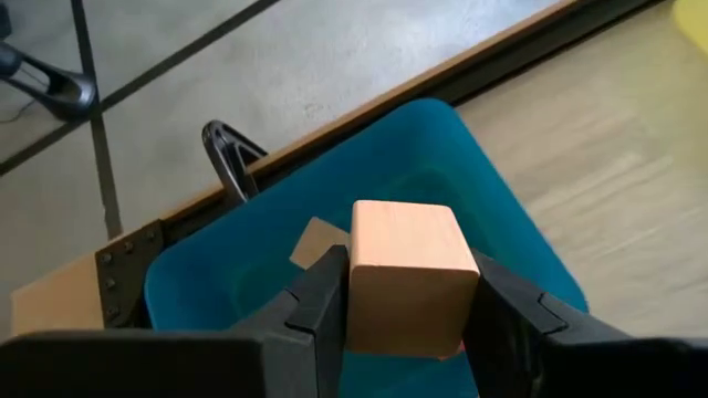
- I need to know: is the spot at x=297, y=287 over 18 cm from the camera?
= No
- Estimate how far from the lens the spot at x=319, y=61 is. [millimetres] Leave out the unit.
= 1356
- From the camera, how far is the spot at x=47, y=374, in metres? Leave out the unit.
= 0.037
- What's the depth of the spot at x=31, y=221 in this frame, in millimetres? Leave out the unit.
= 1574
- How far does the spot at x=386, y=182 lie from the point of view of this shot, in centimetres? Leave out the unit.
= 22.9
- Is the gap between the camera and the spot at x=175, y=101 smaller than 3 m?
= Yes
